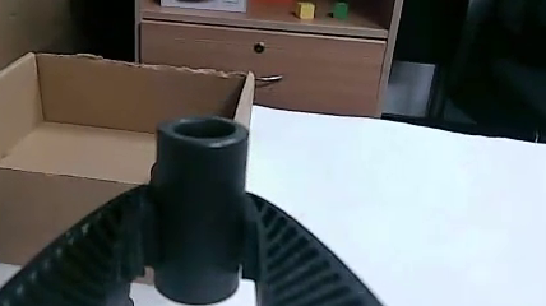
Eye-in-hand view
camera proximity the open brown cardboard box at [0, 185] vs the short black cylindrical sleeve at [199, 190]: short black cylindrical sleeve
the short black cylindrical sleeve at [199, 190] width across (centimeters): 2.0
